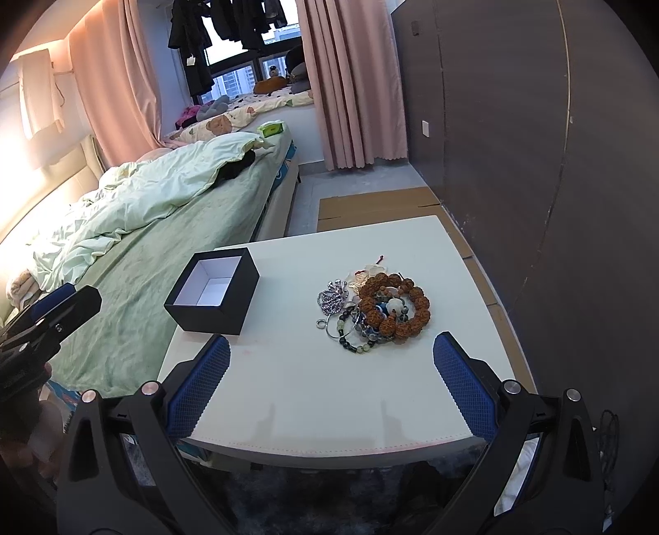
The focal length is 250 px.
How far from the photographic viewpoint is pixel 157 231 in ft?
2.125

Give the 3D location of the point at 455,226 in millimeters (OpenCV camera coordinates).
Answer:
(608, -182, 1119)

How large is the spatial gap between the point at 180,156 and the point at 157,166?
5.54 inches

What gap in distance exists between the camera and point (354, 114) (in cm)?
146.0

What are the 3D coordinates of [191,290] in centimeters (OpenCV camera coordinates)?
(-22.2, 4.3, 36.2)

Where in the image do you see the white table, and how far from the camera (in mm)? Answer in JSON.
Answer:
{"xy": [330, 391], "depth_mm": 243}

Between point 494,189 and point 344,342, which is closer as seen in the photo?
point 344,342

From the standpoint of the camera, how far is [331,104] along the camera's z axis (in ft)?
4.693

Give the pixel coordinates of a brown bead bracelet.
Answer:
(412, 317)

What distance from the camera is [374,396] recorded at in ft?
0.752

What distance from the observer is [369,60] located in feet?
4.044

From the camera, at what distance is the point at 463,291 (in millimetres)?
299

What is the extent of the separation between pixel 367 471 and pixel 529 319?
630mm

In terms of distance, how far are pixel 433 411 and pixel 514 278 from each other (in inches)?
27.31

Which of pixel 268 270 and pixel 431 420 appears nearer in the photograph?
pixel 431 420

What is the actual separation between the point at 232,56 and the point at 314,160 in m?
1.713

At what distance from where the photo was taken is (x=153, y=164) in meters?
1.075

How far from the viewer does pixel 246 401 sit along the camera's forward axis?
24.4 centimetres

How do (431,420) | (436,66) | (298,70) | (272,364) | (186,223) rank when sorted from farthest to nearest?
1. (298,70)
2. (436,66)
3. (186,223)
4. (272,364)
5. (431,420)
